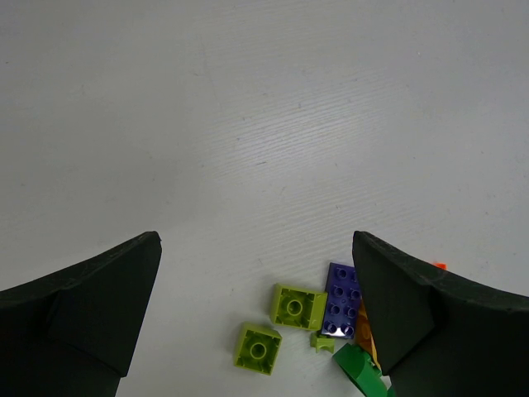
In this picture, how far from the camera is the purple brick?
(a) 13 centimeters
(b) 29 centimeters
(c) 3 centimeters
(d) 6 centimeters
(b) 29 centimeters

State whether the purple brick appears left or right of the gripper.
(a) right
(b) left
(a) right

